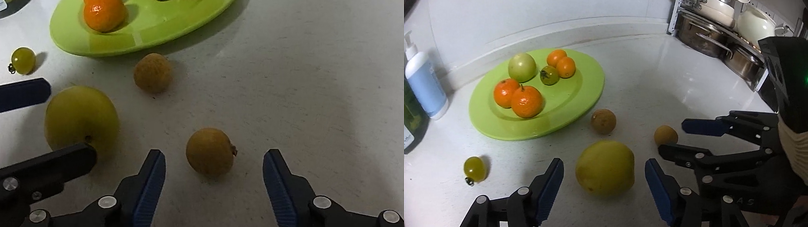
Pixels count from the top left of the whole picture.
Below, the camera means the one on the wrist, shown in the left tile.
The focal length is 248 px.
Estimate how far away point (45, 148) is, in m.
0.156
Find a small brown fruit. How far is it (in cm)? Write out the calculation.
Location: (209, 151)
Edge pixels: (192, 134), (229, 171)
Size in pixels = sqrt((229 - 192)**2 + (171 - 134)**2) = 52 px
True size ~ 2.8 cm
Distance = focal length * true size / size in pixels = 248 * 2.8 / 52 = 13.4 cm
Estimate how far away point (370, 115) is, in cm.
15.3
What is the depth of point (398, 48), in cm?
19.3
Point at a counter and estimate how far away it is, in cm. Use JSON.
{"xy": [331, 53], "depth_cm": 19.3}
